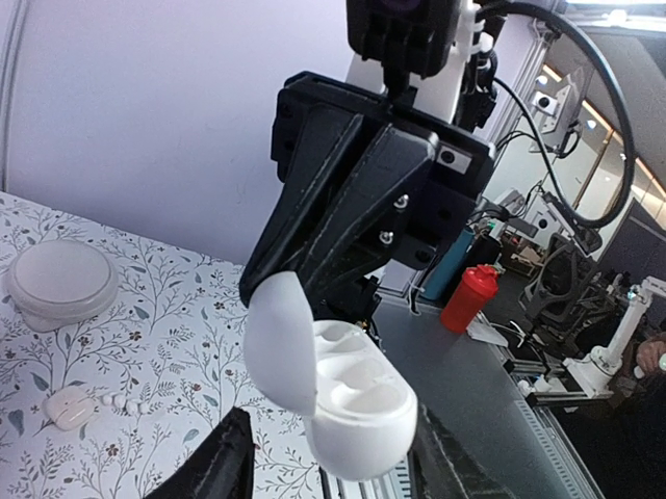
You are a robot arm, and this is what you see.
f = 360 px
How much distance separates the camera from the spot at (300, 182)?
Close to 11.7 cm.
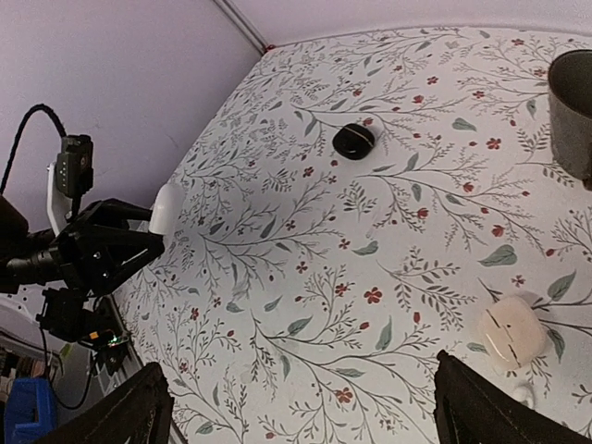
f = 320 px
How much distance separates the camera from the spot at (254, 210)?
Close to 44.2 cm.
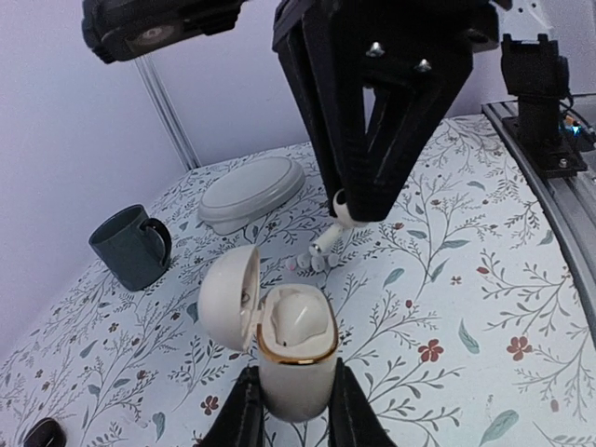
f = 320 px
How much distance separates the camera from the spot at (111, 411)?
Close to 22.4 cm.
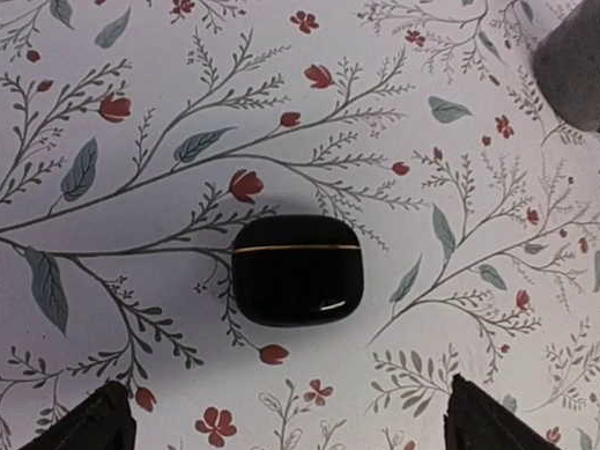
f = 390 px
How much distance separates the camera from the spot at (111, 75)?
Close to 17.1 cm.
